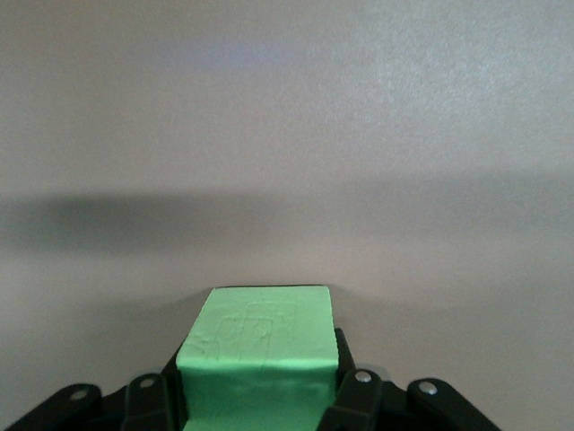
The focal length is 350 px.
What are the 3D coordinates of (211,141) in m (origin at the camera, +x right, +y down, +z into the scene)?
(-0.037, -0.036, 0.166)

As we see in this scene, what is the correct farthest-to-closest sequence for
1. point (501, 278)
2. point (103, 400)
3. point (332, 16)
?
point (501, 278) > point (332, 16) > point (103, 400)

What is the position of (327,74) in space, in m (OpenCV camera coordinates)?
(0.018, -0.065, 0.159)

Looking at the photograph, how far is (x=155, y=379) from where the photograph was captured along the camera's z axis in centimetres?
11.3

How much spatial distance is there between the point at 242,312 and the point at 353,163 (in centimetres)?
8.6

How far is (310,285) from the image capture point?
176 millimetres

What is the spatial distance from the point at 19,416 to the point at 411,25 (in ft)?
0.96

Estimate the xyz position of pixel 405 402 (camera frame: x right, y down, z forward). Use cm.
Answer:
(3.6, 5.8, 10.7)

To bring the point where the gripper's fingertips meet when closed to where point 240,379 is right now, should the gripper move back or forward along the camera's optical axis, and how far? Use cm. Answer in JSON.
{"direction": "back", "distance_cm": 4.6}

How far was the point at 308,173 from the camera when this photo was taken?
16.8 centimetres

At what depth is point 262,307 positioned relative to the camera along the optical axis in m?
0.15

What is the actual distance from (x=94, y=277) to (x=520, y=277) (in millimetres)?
221

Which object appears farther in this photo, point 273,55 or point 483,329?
point 483,329

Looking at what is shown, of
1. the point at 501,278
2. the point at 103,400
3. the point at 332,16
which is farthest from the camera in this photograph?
the point at 501,278

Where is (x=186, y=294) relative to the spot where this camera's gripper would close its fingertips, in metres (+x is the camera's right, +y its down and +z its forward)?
(-0.043, -0.020, 0.017)

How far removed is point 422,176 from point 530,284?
0.08 m

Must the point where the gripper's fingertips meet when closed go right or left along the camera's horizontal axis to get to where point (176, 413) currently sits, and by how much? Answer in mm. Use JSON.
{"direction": "left", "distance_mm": 28}

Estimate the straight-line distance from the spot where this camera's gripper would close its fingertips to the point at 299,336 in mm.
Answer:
38

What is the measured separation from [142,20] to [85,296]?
140 mm

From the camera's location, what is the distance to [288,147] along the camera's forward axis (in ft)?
0.54

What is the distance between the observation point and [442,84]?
0.524 feet

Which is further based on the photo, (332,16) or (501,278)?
(501,278)

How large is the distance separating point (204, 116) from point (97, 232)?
0.264 ft

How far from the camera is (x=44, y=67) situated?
160mm

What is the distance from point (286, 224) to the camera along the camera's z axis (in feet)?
0.57

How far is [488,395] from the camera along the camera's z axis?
0.19m

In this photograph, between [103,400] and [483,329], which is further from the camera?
[483,329]
